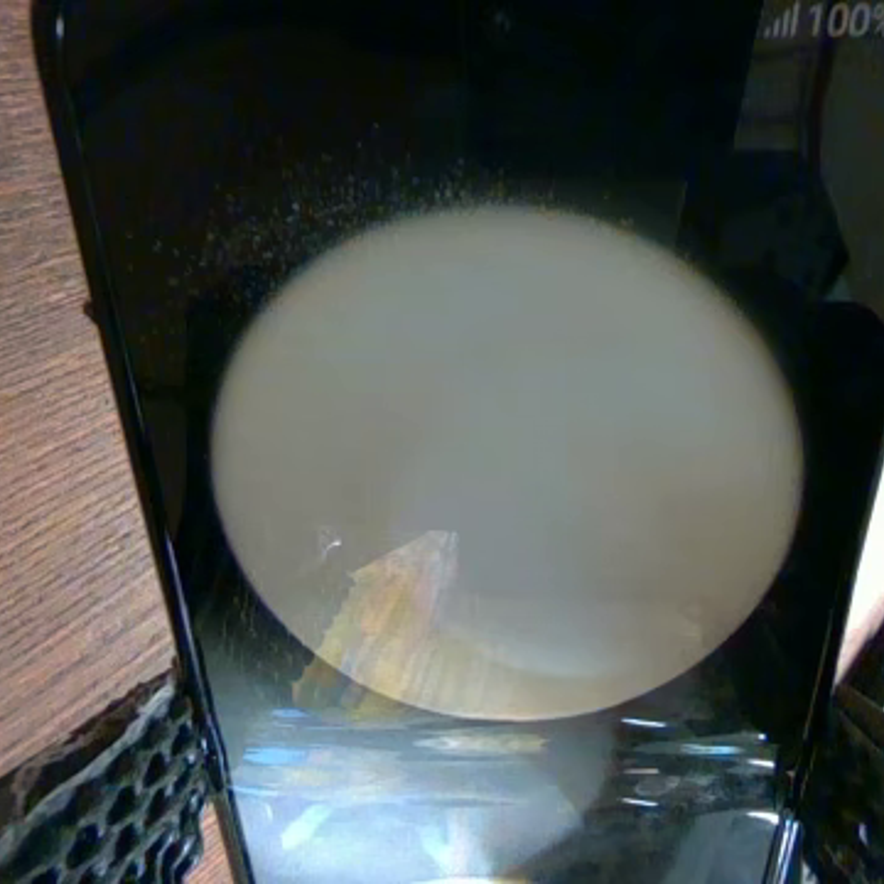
**What direction, left or right, puts the gripper in line with the phone at x=732, y=131?**
right

